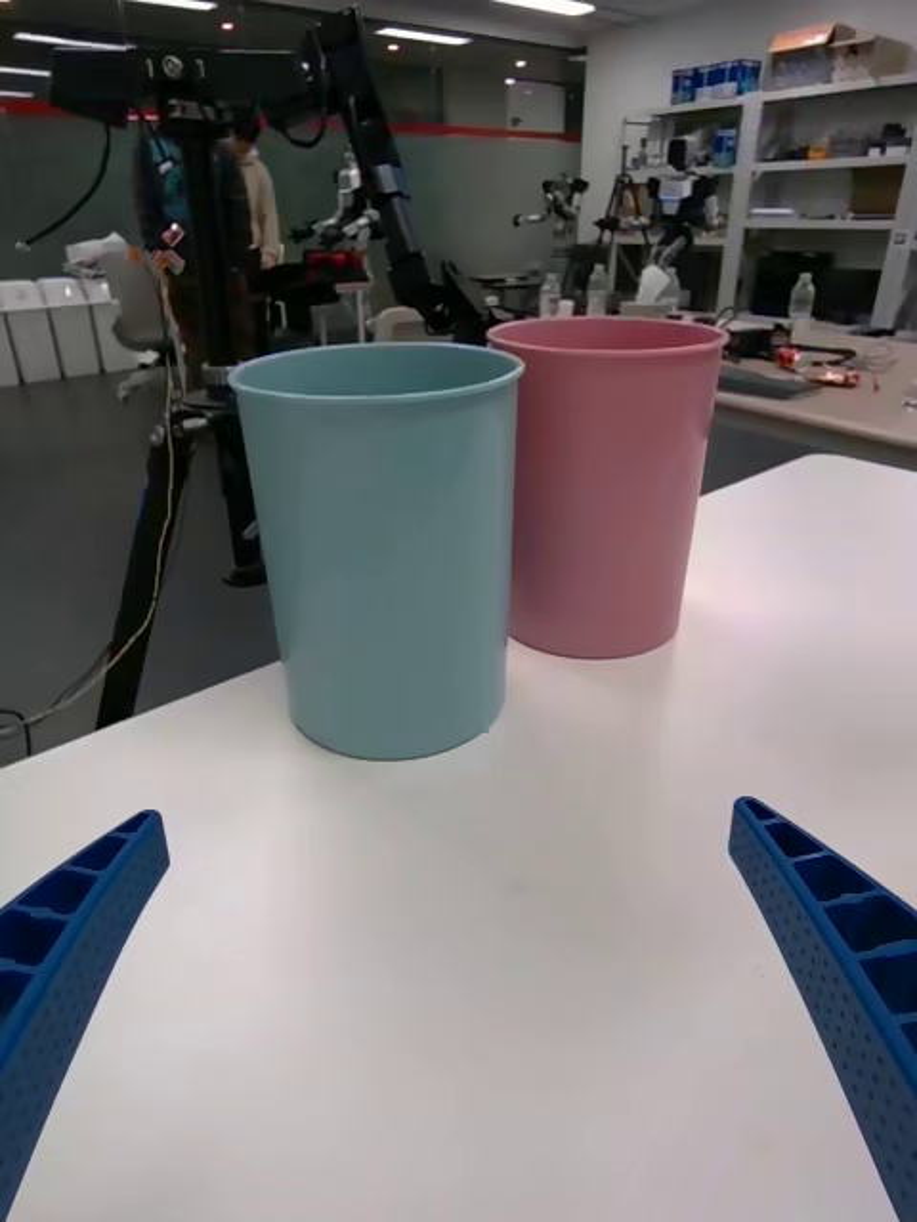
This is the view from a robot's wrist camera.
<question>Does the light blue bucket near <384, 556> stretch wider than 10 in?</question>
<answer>No</answer>
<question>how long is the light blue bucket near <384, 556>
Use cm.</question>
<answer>Around 26.8 cm</answer>
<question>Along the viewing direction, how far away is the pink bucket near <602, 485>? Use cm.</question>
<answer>Around 49.2 cm</answer>
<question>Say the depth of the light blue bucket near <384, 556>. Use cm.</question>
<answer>Around 39.5 cm</answer>
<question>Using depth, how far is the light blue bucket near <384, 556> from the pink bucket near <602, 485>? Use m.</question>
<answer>Around 0.174 m</answer>
